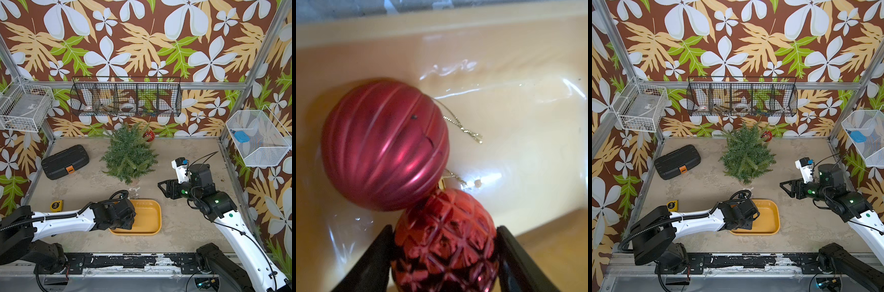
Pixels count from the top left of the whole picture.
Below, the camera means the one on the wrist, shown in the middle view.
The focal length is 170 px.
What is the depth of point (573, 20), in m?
0.073
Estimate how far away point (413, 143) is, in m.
0.068
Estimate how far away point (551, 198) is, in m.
0.150
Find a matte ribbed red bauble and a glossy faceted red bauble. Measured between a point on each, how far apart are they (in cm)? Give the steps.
Matte ribbed red bauble: pixel (384, 144), depth ≈ 6.5 cm
Glossy faceted red bauble: pixel (447, 252), depth ≈ 7.2 cm
Difference across the image ≈ 4.9 cm
Depth difference = 7.2 − 6.5 = 0.7 cm
Total distance = √(difference across the image² + depth difference²) = √(4.9² + 0.7²) = 4.9 cm
